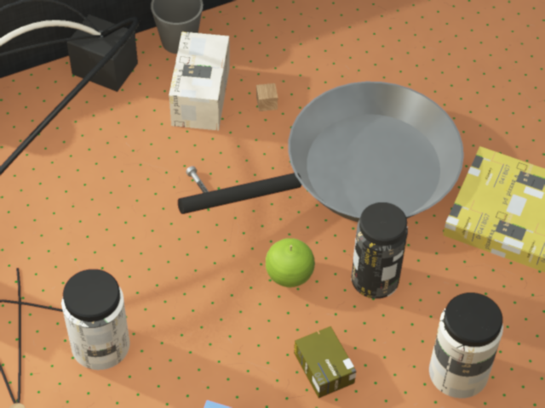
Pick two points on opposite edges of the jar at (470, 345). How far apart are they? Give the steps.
Physical span ≈ 7.2 cm
Endpoints: (436, 337), (496, 352)
Apparent span = √((496 - 436)² + (352 - 337)²) = 62 px
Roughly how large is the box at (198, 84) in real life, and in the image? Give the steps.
Physical span ≈ 13.6 cm
Endpoints: (191, 127), (207, 34)
Apparent span = √((207 - 191)² + (127 - 34)²) = 94 px
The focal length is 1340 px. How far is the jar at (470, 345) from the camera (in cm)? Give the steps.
Depth = focal length × physical span / apparent span = 1340 × 7.2 / 62 = 155.6 cm
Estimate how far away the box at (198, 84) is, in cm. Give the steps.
Depth = focal length × physical span / apparent span = 1340 × 13.6 / 94 = 193.9 cm
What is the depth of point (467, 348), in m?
1.558
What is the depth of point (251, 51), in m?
1.986
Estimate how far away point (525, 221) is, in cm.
177.8
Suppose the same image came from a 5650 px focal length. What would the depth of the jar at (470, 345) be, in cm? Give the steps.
Depth = focal length × physical span / apparent span = 5650 × 7.2 / 62 = 656.1 cm
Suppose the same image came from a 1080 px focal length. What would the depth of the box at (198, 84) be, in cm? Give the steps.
Depth = focal length × physical span / apparent span = 1080 × 13.6 / 94 = 156.3 cm
